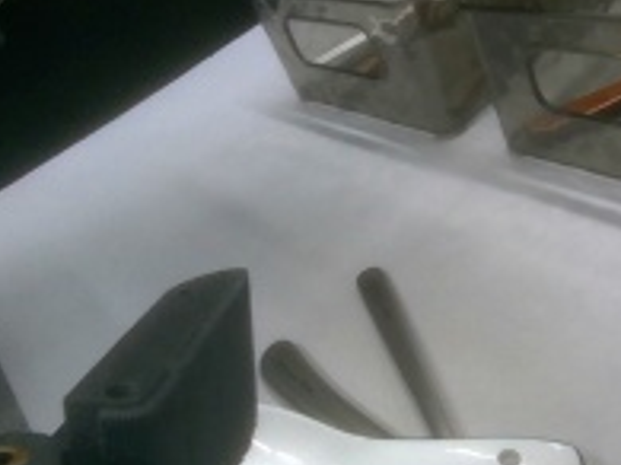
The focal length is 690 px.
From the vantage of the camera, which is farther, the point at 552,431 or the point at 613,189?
the point at 613,189

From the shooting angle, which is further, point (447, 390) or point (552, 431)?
point (447, 390)

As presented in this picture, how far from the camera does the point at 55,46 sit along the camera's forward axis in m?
1.167

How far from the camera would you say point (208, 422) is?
0.082 meters

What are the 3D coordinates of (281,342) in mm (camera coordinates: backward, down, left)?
(-288, 45, 11)

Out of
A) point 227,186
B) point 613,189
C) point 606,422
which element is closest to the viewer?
point 606,422

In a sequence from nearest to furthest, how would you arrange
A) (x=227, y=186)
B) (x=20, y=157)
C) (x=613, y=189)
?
(x=613, y=189) < (x=227, y=186) < (x=20, y=157)

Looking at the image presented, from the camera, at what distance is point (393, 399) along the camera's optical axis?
245 mm

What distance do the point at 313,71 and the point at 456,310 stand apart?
0.695 feet

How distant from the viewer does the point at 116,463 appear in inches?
2.68

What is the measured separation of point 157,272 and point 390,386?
0.172 metres

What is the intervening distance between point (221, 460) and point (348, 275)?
0.734 ft

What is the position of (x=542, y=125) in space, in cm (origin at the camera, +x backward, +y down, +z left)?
(-29.3, -4.6, -10.1)

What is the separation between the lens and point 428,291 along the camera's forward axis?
0.279 metres

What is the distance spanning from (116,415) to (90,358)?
0.292 metres

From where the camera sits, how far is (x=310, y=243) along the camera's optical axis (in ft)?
1.116

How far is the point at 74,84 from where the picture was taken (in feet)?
3.937

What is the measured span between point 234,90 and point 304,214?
0.634 feet

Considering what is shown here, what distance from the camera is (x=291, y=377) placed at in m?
0.269

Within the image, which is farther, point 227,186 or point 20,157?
point 20,157

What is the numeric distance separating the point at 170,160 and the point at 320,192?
0.144 meters

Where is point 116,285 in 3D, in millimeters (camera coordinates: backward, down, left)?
(-385, 29, 102)

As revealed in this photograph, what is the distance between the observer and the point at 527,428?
212mm
